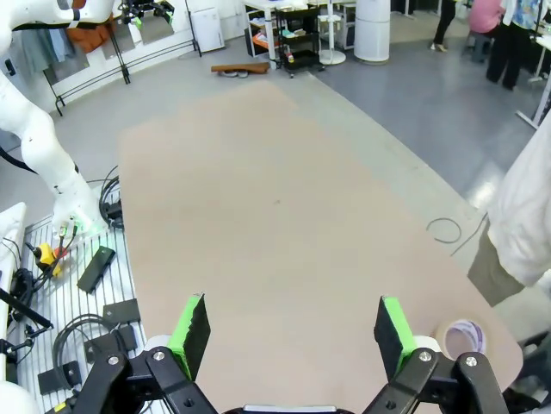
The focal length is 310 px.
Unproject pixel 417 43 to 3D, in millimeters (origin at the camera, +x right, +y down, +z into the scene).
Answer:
(1950, -2339, 3551)

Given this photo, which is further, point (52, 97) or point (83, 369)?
point (52, 97)

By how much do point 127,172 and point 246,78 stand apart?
2.507 meters

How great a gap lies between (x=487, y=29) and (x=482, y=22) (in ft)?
0.339

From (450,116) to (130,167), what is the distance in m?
2.636

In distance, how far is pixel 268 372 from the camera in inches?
18.24

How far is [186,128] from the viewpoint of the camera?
93.7 cm

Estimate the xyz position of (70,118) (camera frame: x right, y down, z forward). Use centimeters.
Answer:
(-249.1, -114.3, 306.6)

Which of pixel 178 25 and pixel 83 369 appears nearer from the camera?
pixel 83 369

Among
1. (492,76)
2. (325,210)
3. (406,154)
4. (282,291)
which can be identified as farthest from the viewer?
(492,76)

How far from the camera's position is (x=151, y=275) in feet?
1.973

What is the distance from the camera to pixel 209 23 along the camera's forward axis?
3.429 metres

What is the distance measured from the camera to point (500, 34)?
2.396 meters

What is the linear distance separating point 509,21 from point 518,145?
141.7 centimetres

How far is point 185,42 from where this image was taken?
3653 millimetres

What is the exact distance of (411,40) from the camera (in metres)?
3.647

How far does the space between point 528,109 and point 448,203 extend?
6.903 feet

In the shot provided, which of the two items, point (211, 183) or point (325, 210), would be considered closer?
point (325, 210)

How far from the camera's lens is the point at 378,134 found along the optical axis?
2.265m

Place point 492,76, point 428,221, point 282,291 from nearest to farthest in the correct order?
point 282,291 < point 428,221 < point 492,76

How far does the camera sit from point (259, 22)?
2880 millimetres

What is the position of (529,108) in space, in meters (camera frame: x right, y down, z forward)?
(2.814, -1.167, 2.491)

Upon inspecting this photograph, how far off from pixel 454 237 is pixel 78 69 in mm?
4407
